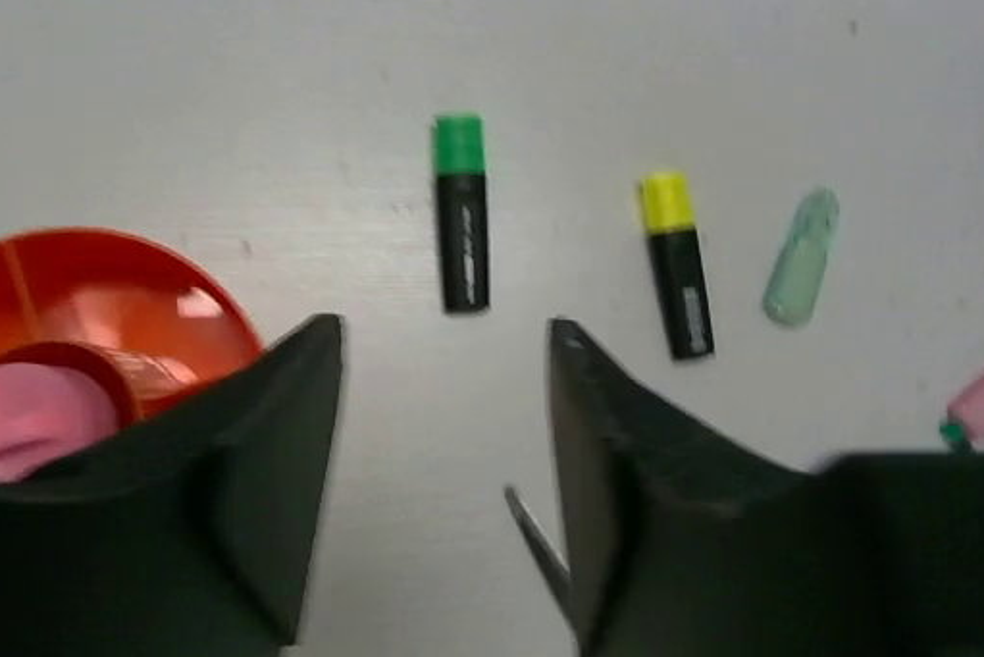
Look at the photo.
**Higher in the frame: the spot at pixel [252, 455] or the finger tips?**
the finger tips

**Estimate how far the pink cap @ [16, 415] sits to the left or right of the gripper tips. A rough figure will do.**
123 millimeters left

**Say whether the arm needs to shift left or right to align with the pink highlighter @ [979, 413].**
right

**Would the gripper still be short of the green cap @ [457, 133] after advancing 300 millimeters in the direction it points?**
no

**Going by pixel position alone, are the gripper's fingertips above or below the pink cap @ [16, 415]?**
above

